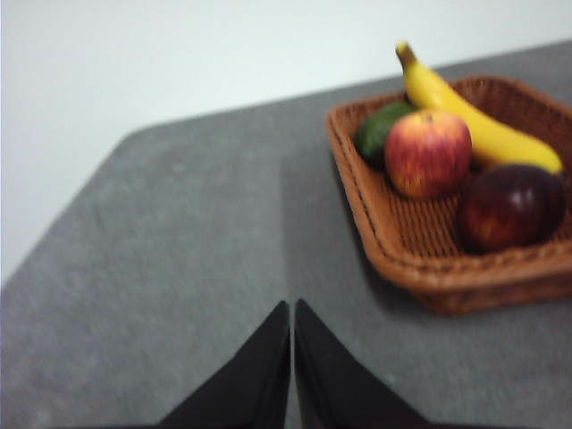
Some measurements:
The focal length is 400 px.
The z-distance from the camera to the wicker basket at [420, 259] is 0.214 m.
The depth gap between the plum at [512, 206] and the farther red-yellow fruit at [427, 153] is 0.073 m.
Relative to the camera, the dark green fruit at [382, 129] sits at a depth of 0.376 m.
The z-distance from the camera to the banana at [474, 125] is 0.356 m.
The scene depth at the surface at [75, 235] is 0.431 m.
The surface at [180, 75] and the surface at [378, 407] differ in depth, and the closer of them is the surface at [378, 407].
